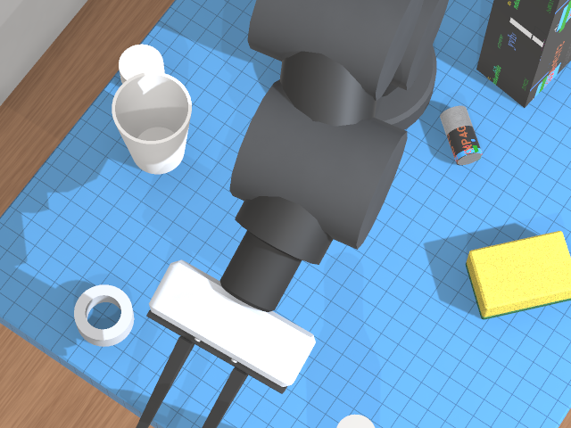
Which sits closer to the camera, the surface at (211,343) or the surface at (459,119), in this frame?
The surface at (211,343)

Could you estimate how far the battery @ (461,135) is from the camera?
About 1.57 metres

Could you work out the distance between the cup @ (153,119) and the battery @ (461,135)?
About 0.29 metres

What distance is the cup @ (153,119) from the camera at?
About 1.58 metres

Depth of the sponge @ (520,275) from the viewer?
About 1.51 metres

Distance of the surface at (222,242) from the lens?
About 1.55 metres

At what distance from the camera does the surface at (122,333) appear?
About 1.50 metres

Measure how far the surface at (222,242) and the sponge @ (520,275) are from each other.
About 0.27 metres

